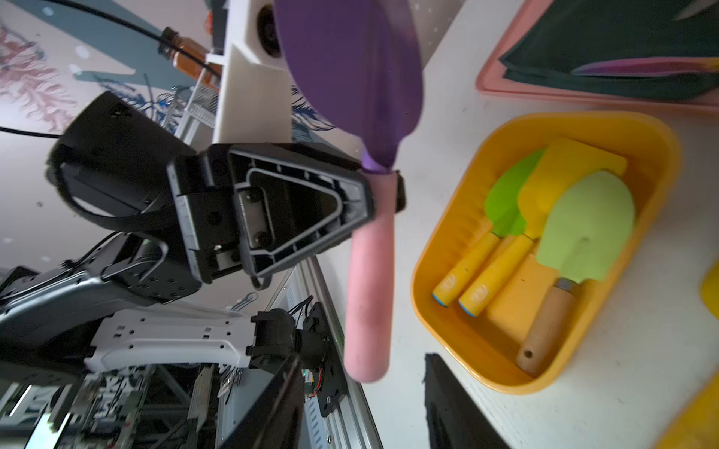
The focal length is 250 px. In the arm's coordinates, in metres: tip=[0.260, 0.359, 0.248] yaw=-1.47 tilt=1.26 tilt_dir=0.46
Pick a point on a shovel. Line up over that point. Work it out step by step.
Shovel: at (590, 222)
Spot straight below the gripper: (553, 401)
Offset right in the picture ~ 0.086 m
Offset up in the picture ~ 0.126 m
Picture right, in the arm's axes = (cos(yaw), sin(yaw)) = (cos(-1.47), sin(-1.47)) = (0.101, -0.995)
Picture up, in the arm's axes = (-sin(yaw), cos(yaw)) = (0.995, 0.101)
Move = offset right * picture right + offset up * picture up = 0.086 * (0.101, -0.995) + 0.126 * (0.995, 0.101) = (0.134, -0.073) m
Target = tip + move = (0.260, 0.359) + (0.134, -0.073) = (0.394, 0.286) m
Distance to move = sqrt(0.134**2 + (-0.073)**2) = 0.153 m
Lined up to begin with (within 0.02 m)? 0.153 >= 0.02, so no
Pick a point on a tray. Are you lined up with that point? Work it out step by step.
Tray: at (483, 340)
Spot straight below the gripper: (553, 401)
Offset right in the picture ~ -0.045 m
Offset up in the picture ~ 0.054 m
Picture right, in the arm's axes = (cos(yaw), sin(yaw)) = (cos(-1.47), sin(-1.47)) = (0.101, -0.995)
Picture up, in the arm's axes = (-sin(yaw), cos(yaw)) = (0.995, 0.101)
Move = offset right * picture right + offset up * picture up = -0.045 * (0.101, -0.995) + 0.054 * (0.995, 0.101) = (0.049, 0.050) m
Target = tip + move = (0.260, 0.359) + (0.049, 0.050) = (0.309, 0.409) m
Distance to move = sqrt(0.049**2 + 0.050**2) = 0.070 m
Lined up (within 0.02 m)? 0.070 >= 0.02, so no
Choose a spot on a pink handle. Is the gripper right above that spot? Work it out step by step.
Pink handle: at (370, 283)
Spot straight below the gripper: (553, 401)
Offset right in the picture ~ 0.007 m, ignoring height (the point only appears left of the landing spot because of the viewpoint)
Offset up in the picture ~ 0.028 m
Picture right, in the arm's axes = (cos(yaw), sin(yaw)) = (cos(-1.47), sin(-1.47)) = (0.101, -0.995)
Picture up, in the arm's axes = (-sin(yaw), cos(yaw)) = (0.995, 0.101)
Move = offset right * picture right + offset up * picture up = 0.007 * (0.101, -0.995) + 0.028 * (0.995, 0.101) = (0.029, -0.004) m
Target = tip + move = (0.260, 0.359) + (0.029, -0.004) = (0.289, 0.355) m
Distance to move = sqrt(0.029**2 + (-0.004)**2) = 0.029 m
Lined up (within 0.02 m)? 0.029 >= 0.02, so no
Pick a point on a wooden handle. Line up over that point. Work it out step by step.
Wooden handle: at (537, 348)
Spot straight below the gripper: (553, 401)
Offset right in the picture ~ 0.008 m, ignoring height (the point only appears left of the landing spot because of the viewpoint)
Offset up in the picture ~ 0.036 m
Picture right, in the arm's axes = (cos(yaw), sin(yaw)) = (cos(-1.47), sin(-1.47)) = (0.101, -0.995)
Picture up, in the arm's axes = (-sin(yaw), cos(yaw)) = (0.995, 0.101)
Move = offset right * picture right + offset up * picture up = 0.008 * (0.101, -0.995) + 0.036 * (0.995, 0.101) = (0.037, -0.004) m
Target = tip + move = (0.260, 0.359) + (0.037, -0.004) = (0.297, 0.355) m
Distance to move = sqrt(0.037**2 + (-0.004)**2) = 0.037 m
Lined up to begin with (within 0.02 m)? 0.037 >= 0.02, so no
